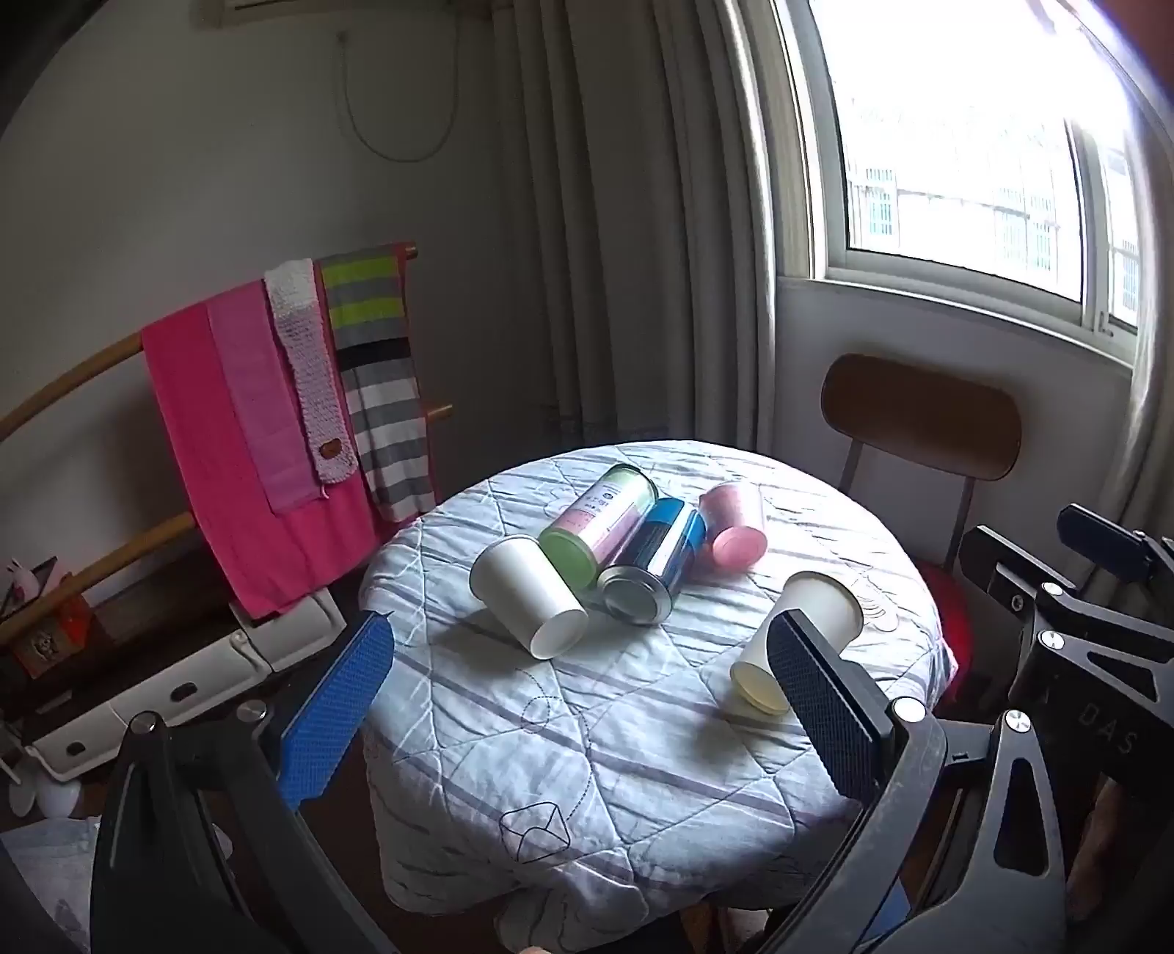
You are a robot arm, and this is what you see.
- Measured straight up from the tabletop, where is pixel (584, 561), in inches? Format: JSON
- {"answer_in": 1.4}
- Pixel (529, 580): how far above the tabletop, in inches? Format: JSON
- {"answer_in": 2.2}
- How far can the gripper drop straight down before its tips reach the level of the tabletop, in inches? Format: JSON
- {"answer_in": 7.4}
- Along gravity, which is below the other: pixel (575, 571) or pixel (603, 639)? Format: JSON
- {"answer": "pixel (603, 639)"}
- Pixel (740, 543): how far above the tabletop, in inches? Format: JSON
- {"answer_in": 1.2}
